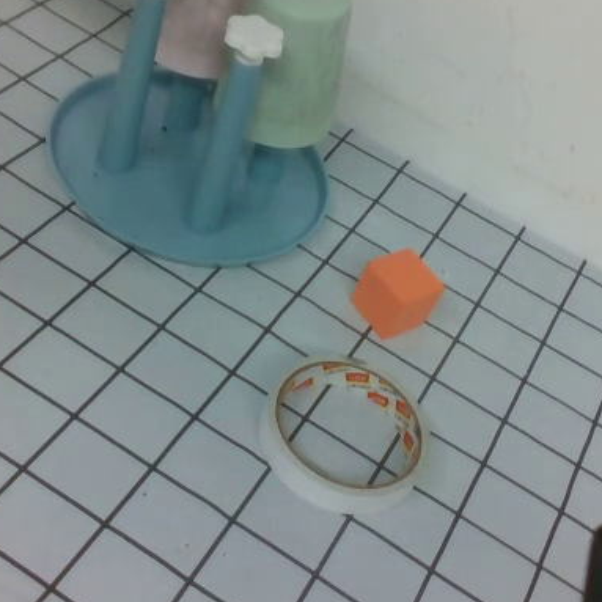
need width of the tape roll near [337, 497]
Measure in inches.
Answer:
3.5 inches.
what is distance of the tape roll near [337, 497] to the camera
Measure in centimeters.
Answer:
49.0 centimeters.
